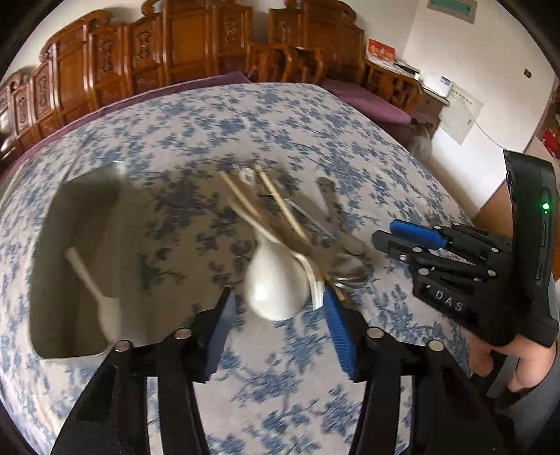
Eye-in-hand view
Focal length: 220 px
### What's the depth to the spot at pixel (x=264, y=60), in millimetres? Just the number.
713

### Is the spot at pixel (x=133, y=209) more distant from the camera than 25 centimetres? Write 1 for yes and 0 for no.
0

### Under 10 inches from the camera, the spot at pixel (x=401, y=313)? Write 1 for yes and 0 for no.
1

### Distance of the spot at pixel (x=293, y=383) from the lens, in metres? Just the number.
0.142

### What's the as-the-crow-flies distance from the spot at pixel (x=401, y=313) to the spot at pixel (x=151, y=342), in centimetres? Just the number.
23.5

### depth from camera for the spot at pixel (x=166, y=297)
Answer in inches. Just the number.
6.6

